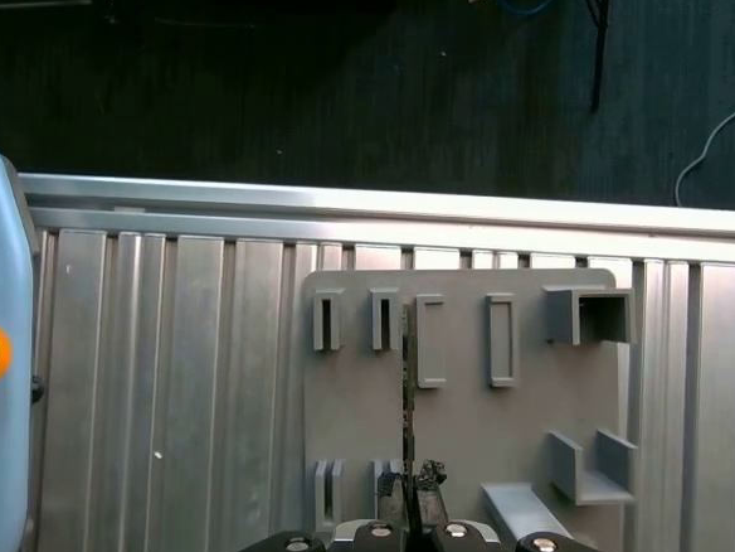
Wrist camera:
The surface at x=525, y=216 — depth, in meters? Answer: It's about 0.336 meters away.
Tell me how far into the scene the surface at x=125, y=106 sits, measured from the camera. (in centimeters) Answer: Approximately 115.7 centimeters.
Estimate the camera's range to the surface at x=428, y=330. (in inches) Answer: Looks like 12.5 inches.
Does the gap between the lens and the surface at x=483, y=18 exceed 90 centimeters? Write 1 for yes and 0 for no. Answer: 1
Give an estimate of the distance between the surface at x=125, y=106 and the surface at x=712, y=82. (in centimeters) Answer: They're about 138.8 centimeters apart.
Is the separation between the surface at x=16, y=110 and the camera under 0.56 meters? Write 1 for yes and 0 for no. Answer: 0
